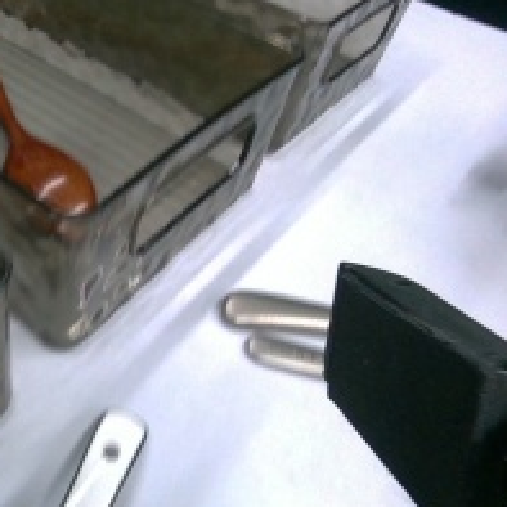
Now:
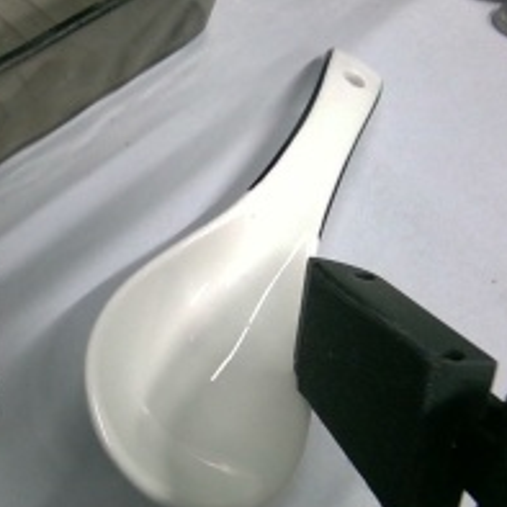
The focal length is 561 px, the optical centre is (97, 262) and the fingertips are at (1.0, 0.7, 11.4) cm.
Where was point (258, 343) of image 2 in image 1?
out of view
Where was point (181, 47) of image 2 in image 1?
out of view
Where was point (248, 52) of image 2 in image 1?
[45, 418]
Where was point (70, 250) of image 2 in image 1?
out of view
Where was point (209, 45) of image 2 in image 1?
[14, 418]
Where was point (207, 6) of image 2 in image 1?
[6, 382]
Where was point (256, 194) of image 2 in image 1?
out of view
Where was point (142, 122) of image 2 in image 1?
out of view
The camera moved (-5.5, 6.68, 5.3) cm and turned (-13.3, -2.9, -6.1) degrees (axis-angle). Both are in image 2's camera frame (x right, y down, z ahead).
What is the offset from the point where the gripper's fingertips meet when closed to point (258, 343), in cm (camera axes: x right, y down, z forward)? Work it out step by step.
Match in image 1: out of view, so can't triangulate
Estimated depth ≈ 10.9 cm
Right of the camera = (x - centre x) × depth / focal length = (258 - 97) × 10.9 / 561 = 3.1 cm
Down from the camera = (y - centre y) × depth / focal length = (343 - 262) × 10.9 / 561 = 1.6 cm
Offset = (right, down, depth) - fingertips = (3.1, 1.6, 10.9) - (1.0, 0.7, 11.4) = (2.1, 0.9, -0.5) cm
Would closing now pinch that exact spot? maybe
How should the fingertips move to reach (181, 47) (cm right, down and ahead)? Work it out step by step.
Match in image 1: out of view, so can't triangulate
Estimated depth ≈ 15.5 cm
Right of the camera = (x - centre x) × depth / focal length = (181 - 97) × 15.5 / 561 = 2.3 cm
Down from the camera = (y - centre y) × depth / focal length = (47 - 262) × 15.5 / 561 = -5.9 cm
Offset = (right, down, depth) - fingertips = (2.3, -5.9, 15.5) - (1.0, 0.7, 11.4) = (1.3, -6.6, 4.1) cm
Would closing now pinch that exact spot? no
